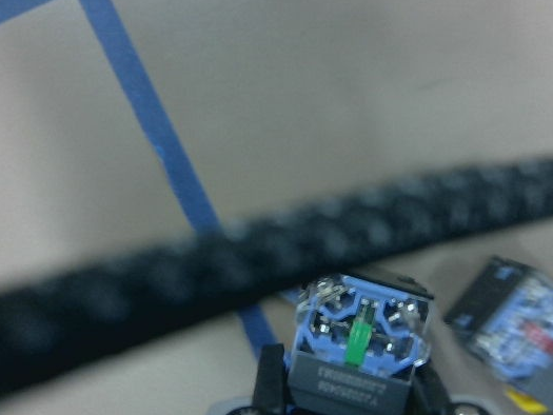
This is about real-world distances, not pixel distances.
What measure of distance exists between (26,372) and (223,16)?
0.15 meters

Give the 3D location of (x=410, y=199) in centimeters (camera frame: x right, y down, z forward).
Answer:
(5.0, -0.3, 18.1)

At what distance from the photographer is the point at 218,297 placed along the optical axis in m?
0.18

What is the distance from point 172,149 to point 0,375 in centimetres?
10.1

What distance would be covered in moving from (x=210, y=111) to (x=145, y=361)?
94 millimetres

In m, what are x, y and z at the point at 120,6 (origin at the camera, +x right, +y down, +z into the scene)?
(-0.054, -0.070, 0.172)

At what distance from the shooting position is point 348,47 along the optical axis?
0.574 ft

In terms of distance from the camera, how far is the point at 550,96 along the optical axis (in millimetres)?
178

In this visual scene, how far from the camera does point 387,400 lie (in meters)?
0.13

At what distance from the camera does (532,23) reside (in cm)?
17.6

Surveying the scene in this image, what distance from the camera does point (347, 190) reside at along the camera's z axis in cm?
18.0

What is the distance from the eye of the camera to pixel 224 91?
175 millimetres

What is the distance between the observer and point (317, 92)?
176 mm

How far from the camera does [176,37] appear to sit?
173 mm

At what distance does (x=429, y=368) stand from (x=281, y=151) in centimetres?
8.8

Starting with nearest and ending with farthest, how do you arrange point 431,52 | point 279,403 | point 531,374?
point 279,403, point 531,374, point 431,52

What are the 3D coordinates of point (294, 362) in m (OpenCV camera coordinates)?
(0.005, 0.044, 0.139)

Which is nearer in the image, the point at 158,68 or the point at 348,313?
the point at 348,313

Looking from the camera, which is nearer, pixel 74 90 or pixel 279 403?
pixel 279 403

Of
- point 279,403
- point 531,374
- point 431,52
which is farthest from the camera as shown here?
point 431,52

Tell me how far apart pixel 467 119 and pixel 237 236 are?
0.10 meters

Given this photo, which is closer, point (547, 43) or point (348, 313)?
point (348, 313)
